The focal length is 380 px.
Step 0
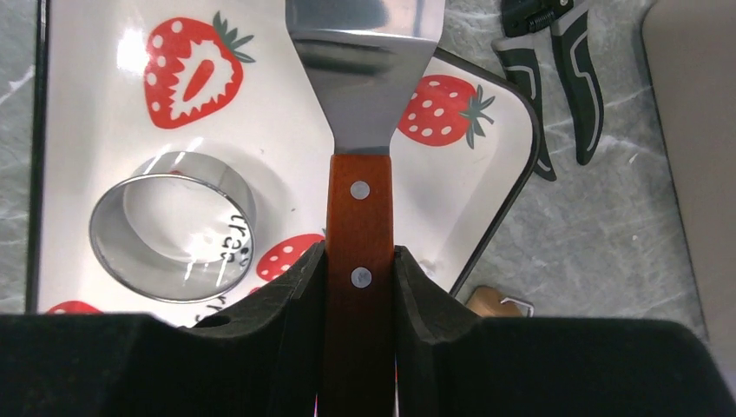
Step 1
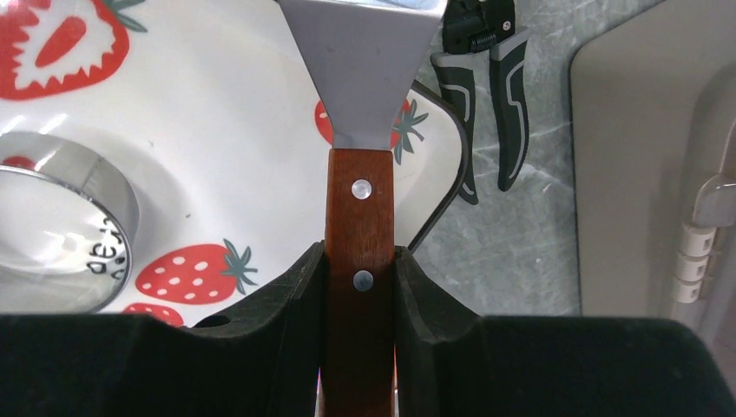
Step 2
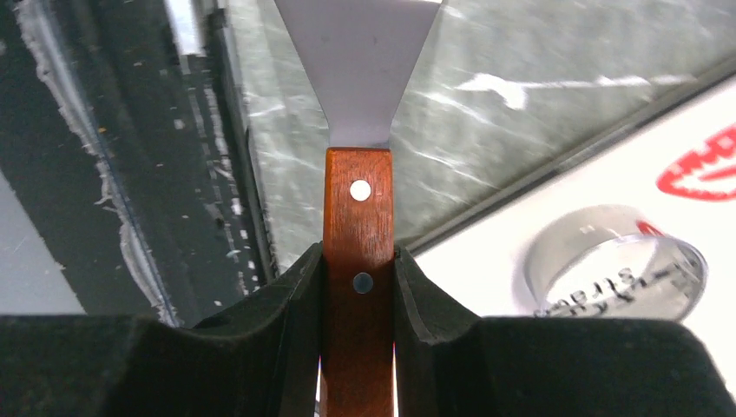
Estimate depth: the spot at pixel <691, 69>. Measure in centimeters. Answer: 17.2 cm
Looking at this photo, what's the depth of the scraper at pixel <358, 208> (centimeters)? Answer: 13.2 cm
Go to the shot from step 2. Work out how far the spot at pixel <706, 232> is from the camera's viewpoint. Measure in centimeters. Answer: 21.3 cm
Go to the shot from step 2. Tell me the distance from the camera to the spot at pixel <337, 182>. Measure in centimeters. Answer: 13.5 cm
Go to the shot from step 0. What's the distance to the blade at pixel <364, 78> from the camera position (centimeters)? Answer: 12.2 cm
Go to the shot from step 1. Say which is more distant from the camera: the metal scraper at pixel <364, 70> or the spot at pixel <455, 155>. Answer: the spot at pixel <455, 155>
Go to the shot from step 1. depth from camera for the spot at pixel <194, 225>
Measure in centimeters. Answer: 20.4 cm
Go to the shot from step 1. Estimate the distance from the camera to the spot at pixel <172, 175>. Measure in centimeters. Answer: 18.7 cm
